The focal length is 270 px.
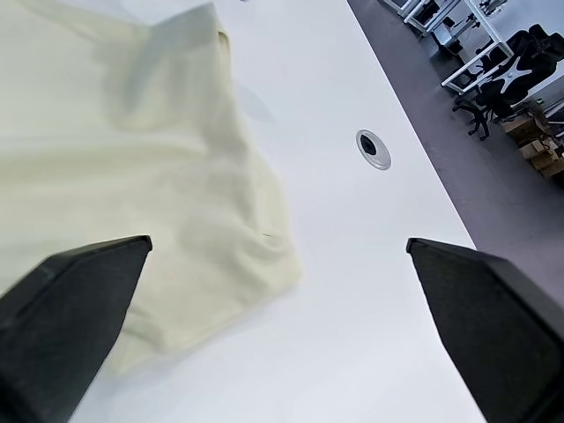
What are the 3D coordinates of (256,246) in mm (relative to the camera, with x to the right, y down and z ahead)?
(-16, 13, 172)

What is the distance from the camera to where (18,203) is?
0.387 ft

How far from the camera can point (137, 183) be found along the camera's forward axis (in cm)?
15.3

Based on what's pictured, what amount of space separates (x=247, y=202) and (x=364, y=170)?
16.7 cm

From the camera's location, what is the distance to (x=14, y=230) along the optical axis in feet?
0.372

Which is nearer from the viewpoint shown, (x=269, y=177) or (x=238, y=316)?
(x=238, y=316)

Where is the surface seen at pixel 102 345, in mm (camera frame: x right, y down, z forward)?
(-50, 34, 75)

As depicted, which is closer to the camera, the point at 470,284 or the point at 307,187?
the point at 470,284

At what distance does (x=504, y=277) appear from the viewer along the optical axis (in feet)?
0.194

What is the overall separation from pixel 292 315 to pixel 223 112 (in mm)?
157

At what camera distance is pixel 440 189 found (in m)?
0.374

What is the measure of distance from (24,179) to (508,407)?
0.188 metres

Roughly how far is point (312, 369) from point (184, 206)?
0.423ft

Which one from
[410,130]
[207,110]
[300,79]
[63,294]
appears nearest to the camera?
[63,294]

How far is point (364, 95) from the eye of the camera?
370 millimetres

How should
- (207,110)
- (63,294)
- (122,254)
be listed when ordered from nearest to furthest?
(63,294) → (122,254) → (207,110)

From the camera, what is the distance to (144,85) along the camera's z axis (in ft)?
0.598

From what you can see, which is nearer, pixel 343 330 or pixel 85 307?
pixel 85 307

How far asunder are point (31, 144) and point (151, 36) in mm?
130

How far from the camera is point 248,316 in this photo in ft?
0.519

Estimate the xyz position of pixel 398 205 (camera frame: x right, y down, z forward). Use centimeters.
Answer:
(13.2, -2.3, 30.1)

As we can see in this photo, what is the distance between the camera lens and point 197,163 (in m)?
0.179

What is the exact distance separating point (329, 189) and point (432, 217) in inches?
6.54
